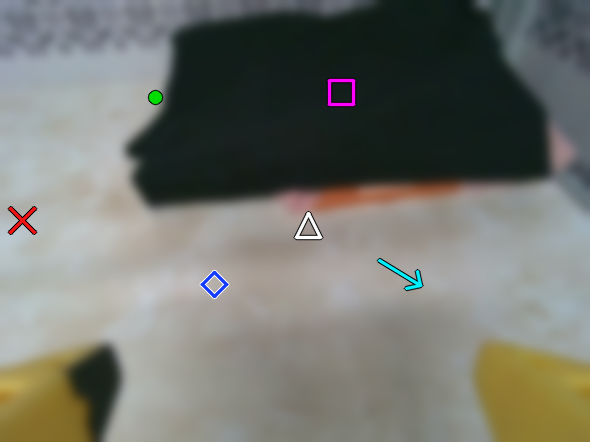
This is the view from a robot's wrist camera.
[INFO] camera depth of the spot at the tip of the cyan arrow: 215 mm
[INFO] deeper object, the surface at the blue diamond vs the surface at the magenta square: the surface at the magenta square
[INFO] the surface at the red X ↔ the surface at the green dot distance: 192 mm
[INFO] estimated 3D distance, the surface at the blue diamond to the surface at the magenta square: 186 mm
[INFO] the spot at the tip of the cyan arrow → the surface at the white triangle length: 83 mm
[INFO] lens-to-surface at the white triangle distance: 252 mm
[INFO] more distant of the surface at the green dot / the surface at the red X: the surface at the green dot
